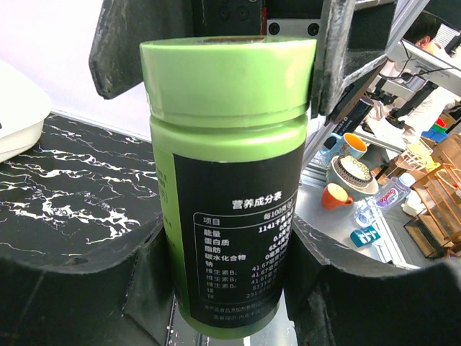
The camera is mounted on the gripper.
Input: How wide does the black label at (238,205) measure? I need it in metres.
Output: 0.037
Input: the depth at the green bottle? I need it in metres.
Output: 0.064
